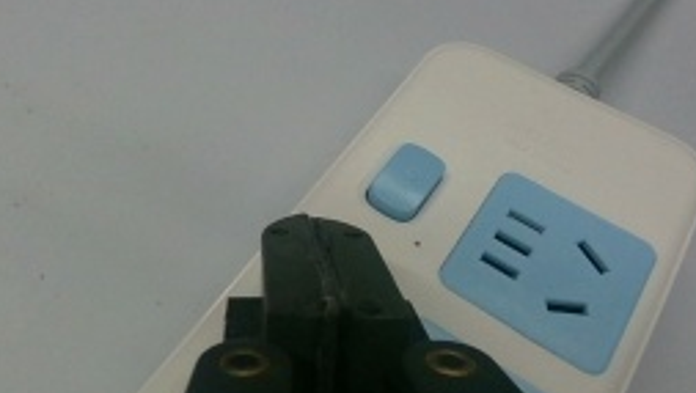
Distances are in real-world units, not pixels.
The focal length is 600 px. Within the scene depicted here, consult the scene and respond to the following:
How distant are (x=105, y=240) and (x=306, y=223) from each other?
2.86 inches

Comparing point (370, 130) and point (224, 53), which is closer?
point (370, 130)

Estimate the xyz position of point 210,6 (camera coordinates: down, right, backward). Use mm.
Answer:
(-63, -46, -199)

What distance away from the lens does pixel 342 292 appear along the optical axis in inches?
3.11

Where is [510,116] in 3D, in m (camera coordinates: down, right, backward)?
(-0.018, 0.037, -0.146)

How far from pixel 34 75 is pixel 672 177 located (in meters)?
0.171

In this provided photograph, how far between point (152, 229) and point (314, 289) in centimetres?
8.3

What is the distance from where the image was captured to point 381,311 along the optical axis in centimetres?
7.5

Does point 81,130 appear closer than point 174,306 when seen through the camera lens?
No

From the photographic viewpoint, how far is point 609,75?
0.203 meters

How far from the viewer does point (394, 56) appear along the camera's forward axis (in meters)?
0.197

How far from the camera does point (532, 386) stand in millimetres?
109

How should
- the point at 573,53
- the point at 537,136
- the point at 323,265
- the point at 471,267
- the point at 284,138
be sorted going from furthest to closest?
the point at 573,53 > the point at 284,138 > the point at 537,136 > the point at 471,267 > the point at 323,265

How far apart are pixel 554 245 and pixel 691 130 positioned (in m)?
0.094

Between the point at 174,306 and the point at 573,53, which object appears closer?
the point at 174,306

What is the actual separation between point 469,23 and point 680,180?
92mm

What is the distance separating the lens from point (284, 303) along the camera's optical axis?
0.250 ft

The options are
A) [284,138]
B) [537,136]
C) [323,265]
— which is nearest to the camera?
[323,265]

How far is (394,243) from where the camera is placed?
0.122 meters

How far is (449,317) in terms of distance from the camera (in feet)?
0.376

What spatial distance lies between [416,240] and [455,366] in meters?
0.054

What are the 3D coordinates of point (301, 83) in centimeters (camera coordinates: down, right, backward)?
(-3.4, -1.5, -18.5)

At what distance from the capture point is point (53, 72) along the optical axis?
0.573 ft
